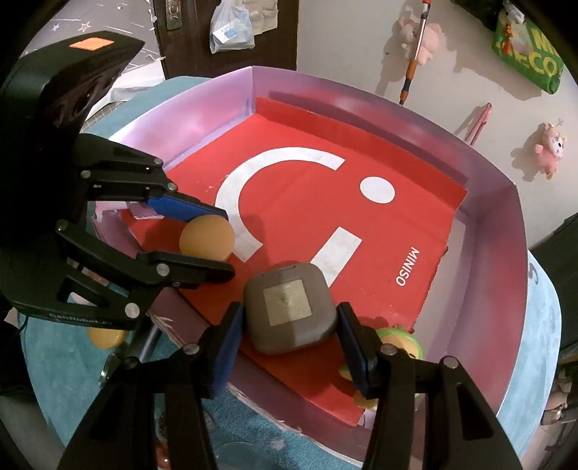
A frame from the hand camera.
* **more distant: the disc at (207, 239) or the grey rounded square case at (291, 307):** The disc
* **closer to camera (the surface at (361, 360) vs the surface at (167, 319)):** The surface at (361, 360)
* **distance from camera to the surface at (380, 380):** 6.5 cm
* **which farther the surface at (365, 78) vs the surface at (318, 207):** The surface at (365, 78)
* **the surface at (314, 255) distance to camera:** 15.3 cm
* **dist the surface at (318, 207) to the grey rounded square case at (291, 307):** 9.1 cm
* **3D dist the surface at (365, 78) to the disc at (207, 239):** 122.2 cm
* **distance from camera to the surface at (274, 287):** 12.0 cm
